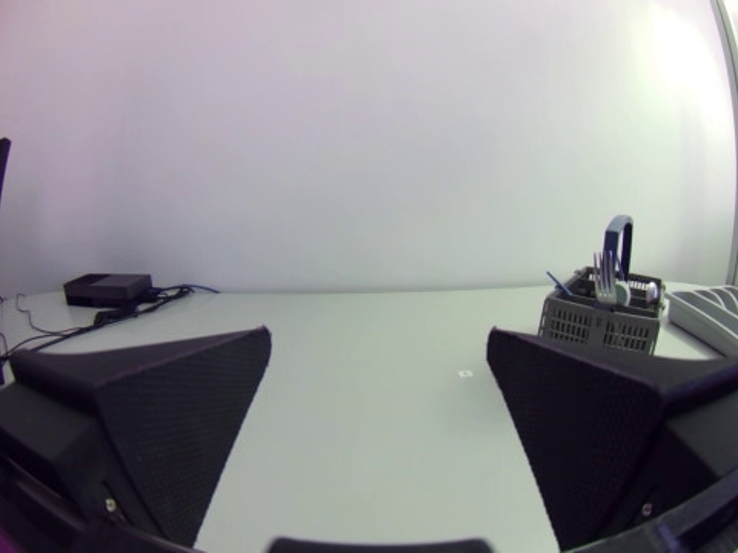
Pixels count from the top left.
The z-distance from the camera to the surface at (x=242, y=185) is 750 millimeters.
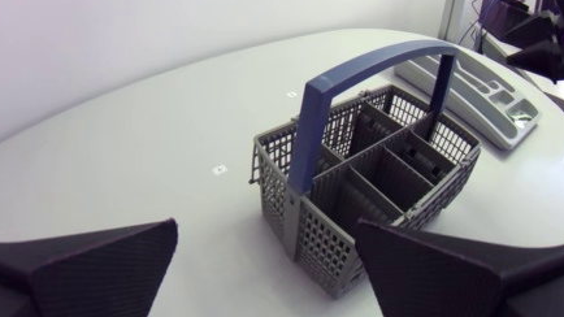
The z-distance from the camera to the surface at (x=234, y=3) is 660 millimeters.
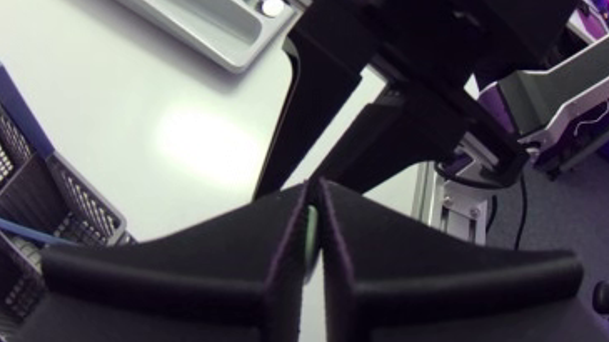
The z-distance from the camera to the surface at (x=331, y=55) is 124 millimeters.
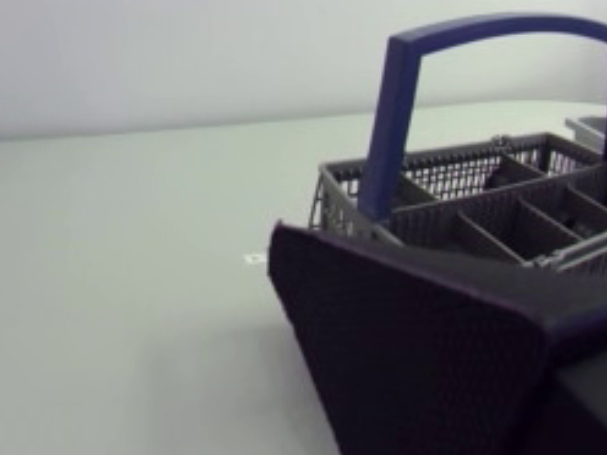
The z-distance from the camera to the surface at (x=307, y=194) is 595 millimeters.
